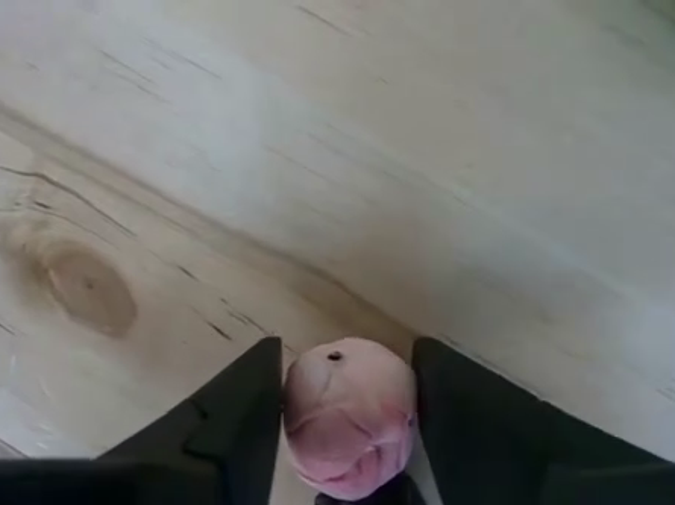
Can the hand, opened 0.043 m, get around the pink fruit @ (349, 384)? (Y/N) Y
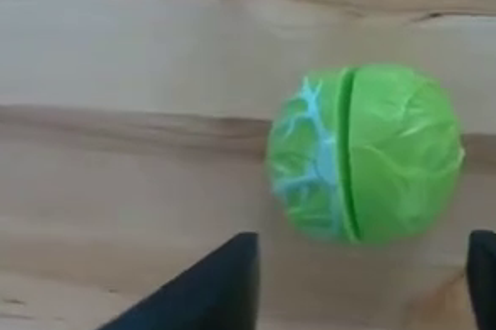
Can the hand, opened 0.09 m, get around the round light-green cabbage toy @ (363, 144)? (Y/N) Y
